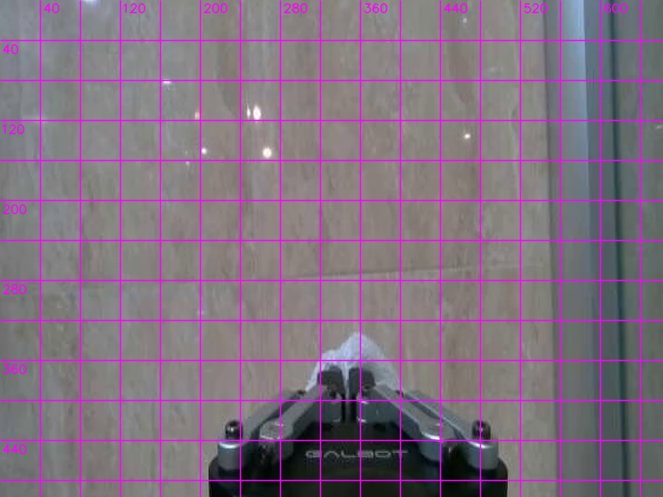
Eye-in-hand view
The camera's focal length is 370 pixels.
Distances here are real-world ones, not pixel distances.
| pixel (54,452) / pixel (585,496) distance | 45 centimetres |
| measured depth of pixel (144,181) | 31 centimetres |
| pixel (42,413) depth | 30 centimetres |
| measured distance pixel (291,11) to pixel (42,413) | 34 centimetres |
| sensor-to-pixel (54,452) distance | 30 centimetres |
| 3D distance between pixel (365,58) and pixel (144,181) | 21 centimetres |
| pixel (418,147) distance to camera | 32 centimetres |
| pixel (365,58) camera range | 32 centimetres |
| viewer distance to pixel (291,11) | 32 centimetres |
